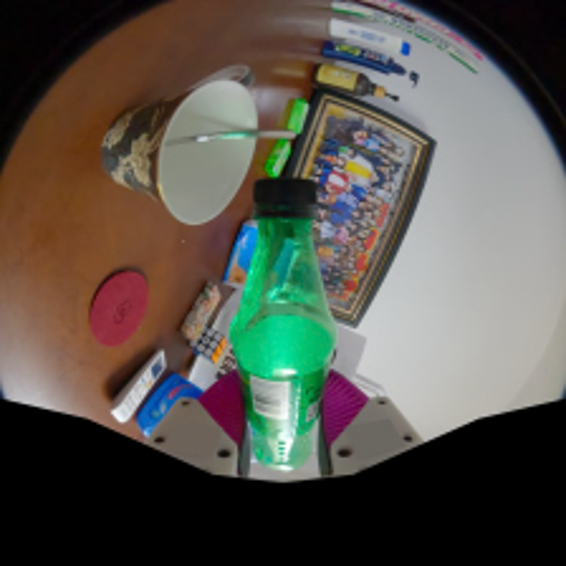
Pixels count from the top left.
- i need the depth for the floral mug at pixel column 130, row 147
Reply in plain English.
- Estimated at 81 mm.
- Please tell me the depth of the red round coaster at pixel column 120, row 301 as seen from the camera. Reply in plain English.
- 184 mm from the camera.
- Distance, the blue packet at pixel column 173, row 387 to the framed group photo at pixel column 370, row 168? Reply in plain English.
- About 656 mm apart.
